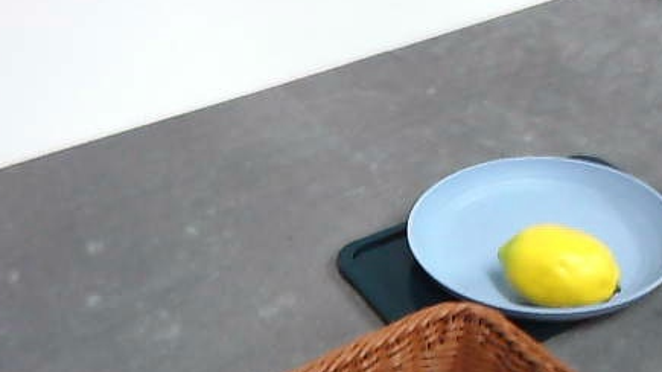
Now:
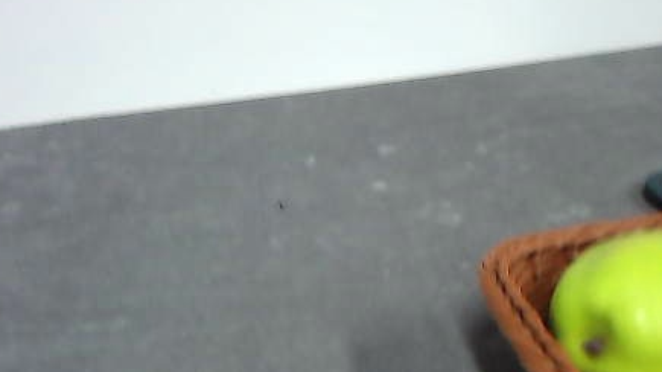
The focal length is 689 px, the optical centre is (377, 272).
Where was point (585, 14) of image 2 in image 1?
[271, 47]
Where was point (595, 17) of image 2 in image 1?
[281, 48]
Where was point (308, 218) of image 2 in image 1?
[22, 363]
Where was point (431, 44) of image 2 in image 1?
[124, 100]
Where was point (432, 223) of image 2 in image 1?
[152, 343]
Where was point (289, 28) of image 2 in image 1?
out of view
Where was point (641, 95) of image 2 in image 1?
[332, 136]
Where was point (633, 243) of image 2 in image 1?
out of view
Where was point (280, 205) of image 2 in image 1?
out of view
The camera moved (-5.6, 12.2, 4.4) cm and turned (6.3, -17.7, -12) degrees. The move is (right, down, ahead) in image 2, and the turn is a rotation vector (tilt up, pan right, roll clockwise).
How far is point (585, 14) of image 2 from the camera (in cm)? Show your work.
In image 1: (271, 47)
Lens distortion: small
Corrected for the turn = (271, 47) rotated by (-6.3, 17.7, 12) degrees = (525, 132)
Parallax in y = 132 − 14 = 118 px
Pixels from centre = 132 − 272 = -140 px
Depth = (focal length × move down − pixels from centre × move ahead) / parallax = (689 × 12.2 − (-140) × 4.4) / 118 = (8405.8 − (-616)) / 118 = 9021.8 / 118 = 76.5 cm
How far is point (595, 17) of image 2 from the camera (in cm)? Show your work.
In image 1: (281, 48)
Lens distortion: small
Corrected for the turn = (281, 48) rotated by (-6.3, 17.7, 12) degrees = (534, 134)
Parallax in y = 134 − 17 = 117 px
Pixels from centre = 134 − 272 = -138 px
Depth = (focal length × move down − pixels from centre × move ahead) / parallax = (689 × 12.2 − (-138) × 4.4) / 117 = (8405.8 − (-607.2)) / 117 = 9013 / 117 = 77.0 cm
